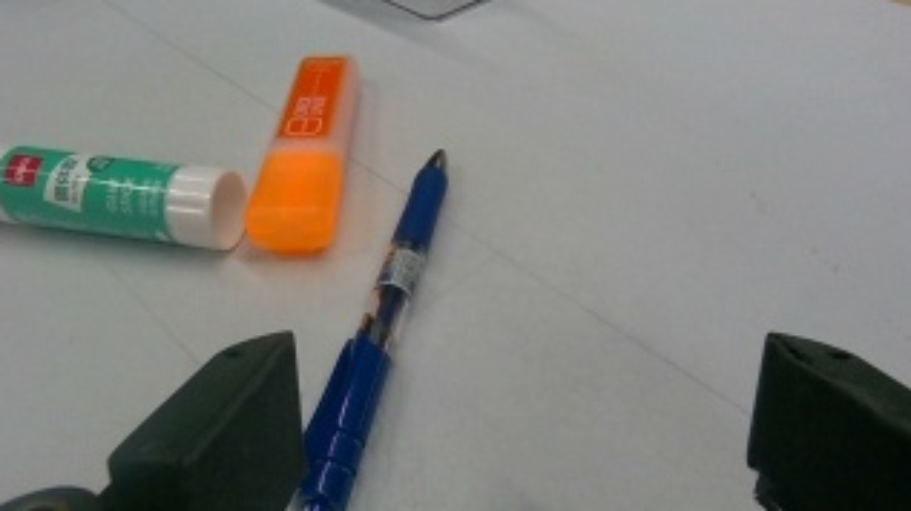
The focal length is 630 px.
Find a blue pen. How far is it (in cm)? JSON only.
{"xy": [343, 420], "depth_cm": 15.1}
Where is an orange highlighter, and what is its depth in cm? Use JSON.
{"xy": [291, 213], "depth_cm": 18.9}
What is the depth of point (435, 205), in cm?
20.7
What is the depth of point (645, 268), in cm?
19.9
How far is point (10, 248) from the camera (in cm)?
20.3
